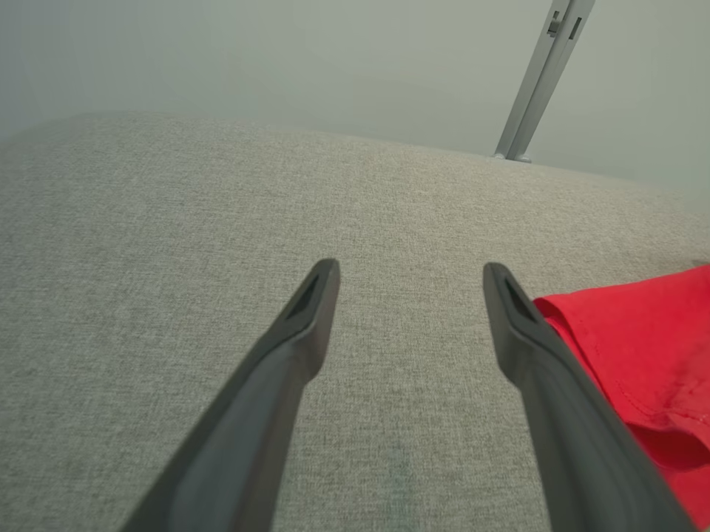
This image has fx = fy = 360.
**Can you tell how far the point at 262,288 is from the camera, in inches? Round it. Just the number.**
8

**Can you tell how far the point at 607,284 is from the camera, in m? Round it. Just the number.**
0.24

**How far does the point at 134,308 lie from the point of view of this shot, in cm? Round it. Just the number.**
19

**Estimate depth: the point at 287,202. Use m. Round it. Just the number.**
0.27

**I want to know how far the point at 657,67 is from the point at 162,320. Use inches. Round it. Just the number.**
32

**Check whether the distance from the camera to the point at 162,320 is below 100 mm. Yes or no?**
No.

